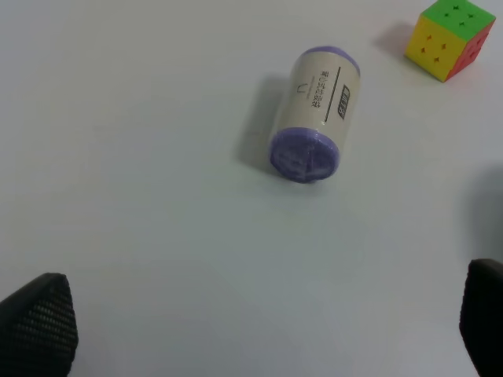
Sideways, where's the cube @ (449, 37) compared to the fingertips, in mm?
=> Right: 191 mm.
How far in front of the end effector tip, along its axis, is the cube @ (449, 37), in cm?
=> 38.9 cm.
